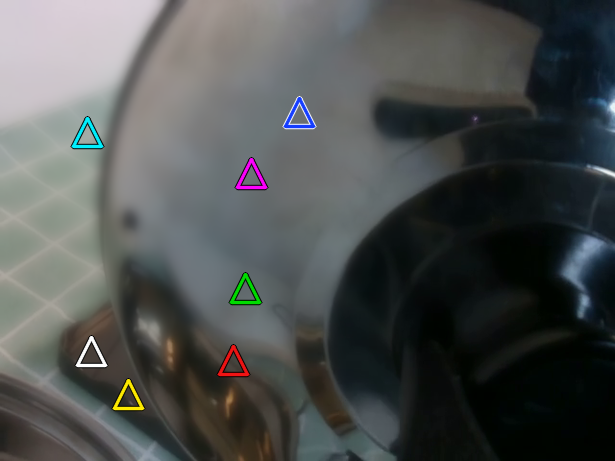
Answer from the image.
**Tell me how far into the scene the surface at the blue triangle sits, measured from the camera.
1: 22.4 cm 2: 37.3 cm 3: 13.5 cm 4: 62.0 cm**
3: 13.5 cm

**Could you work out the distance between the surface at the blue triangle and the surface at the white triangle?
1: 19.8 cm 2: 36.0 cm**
2: 36.0 cm

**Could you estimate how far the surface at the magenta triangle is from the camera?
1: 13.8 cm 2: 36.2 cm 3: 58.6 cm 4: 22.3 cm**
1: 13.8 cm

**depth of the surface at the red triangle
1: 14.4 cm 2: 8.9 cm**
1: 14.4 cm

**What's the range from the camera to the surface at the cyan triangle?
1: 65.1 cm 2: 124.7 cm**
1: 65.1 cm

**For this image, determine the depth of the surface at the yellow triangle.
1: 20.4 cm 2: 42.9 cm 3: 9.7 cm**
2: 42.9 cm

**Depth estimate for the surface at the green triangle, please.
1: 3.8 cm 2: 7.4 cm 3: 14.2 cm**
3: 14.2 cm

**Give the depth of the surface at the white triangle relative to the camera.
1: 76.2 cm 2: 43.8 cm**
2: 43.8 cm

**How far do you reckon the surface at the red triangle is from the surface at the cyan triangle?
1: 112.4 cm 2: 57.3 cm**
2: 57.3 cm

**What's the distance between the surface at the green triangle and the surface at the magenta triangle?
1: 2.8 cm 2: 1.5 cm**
1: 2.8 cm

